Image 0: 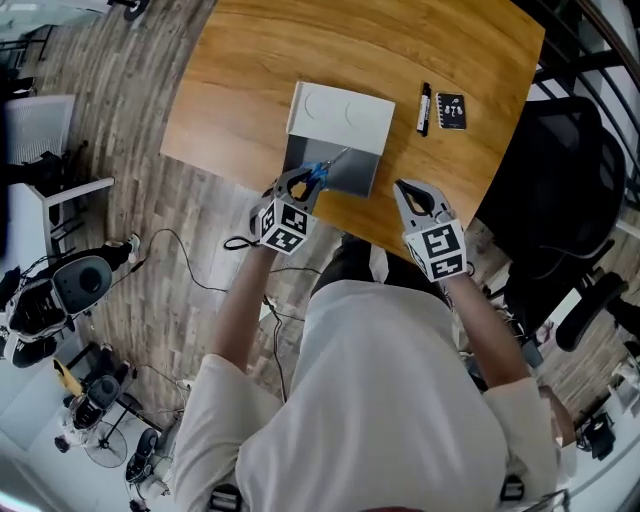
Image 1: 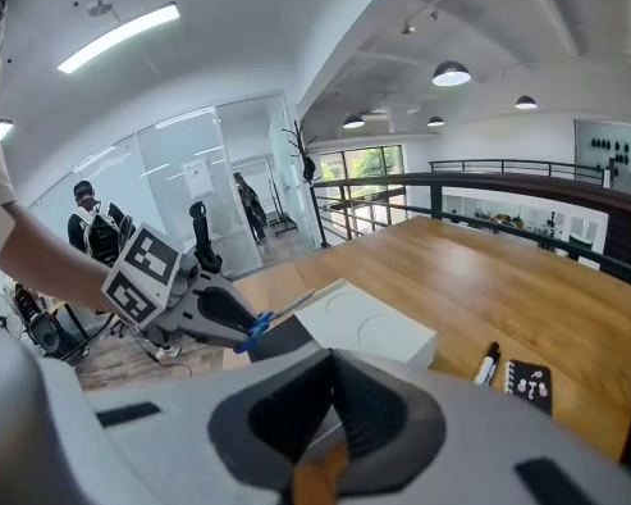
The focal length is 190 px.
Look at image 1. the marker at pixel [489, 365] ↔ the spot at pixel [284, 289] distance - 577 mm
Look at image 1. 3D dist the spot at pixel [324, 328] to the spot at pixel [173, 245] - 270 mm
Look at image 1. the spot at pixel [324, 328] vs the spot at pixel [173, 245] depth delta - 126 mm
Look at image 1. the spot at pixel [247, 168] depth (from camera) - 4174 mm
